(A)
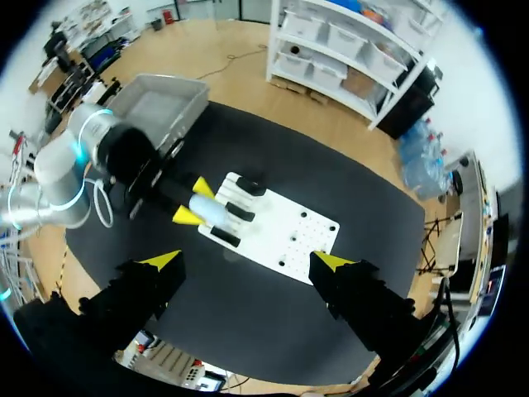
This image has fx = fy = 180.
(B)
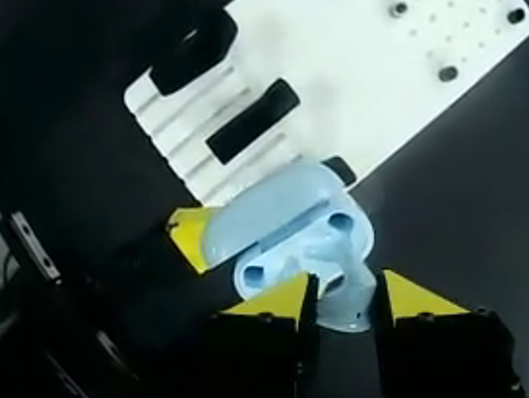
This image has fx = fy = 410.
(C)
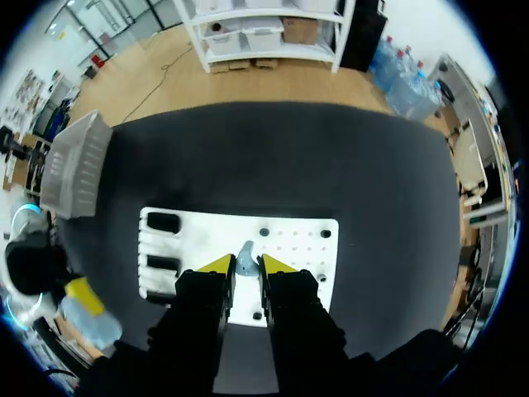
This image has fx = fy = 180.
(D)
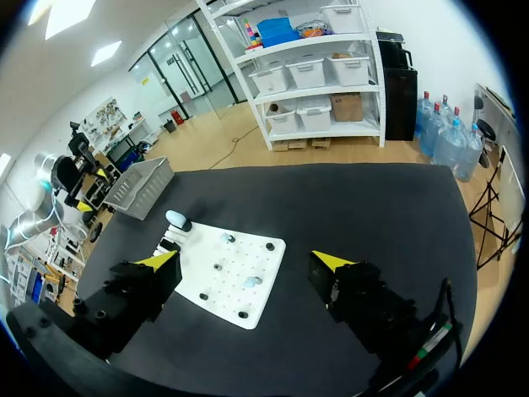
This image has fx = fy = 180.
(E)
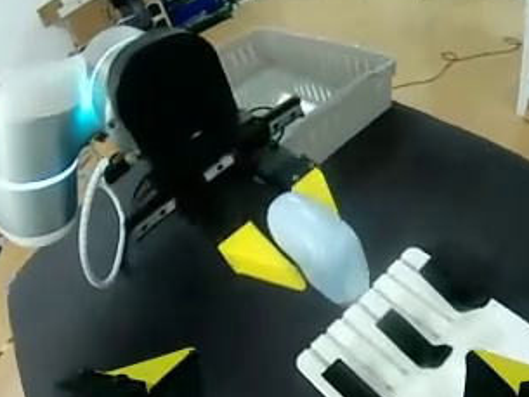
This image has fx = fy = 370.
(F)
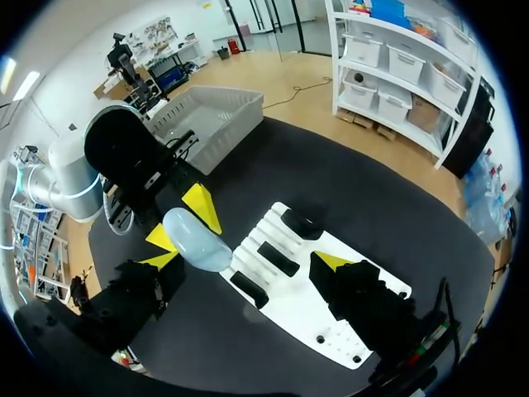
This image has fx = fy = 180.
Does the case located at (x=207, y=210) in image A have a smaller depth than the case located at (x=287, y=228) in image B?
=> No.
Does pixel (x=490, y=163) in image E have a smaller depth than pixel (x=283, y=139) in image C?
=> No.
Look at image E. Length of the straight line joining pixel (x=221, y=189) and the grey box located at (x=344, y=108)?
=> ~26.5 centimeters.
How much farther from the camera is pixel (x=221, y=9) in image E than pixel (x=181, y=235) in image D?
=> 320.5 centimeters.
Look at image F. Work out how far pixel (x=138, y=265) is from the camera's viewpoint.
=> ~6.8 centimeters.
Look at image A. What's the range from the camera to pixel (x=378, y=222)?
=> ~39.1 centimeters.
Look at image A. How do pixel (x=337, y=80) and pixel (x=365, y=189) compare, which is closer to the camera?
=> Pixel (x=365, y=189).
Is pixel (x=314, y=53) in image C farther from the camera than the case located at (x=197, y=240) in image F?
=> Yes.
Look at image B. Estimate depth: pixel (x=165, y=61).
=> ~25.8 centimeters.
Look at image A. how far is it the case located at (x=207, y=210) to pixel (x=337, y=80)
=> ~157.5 centimeters.
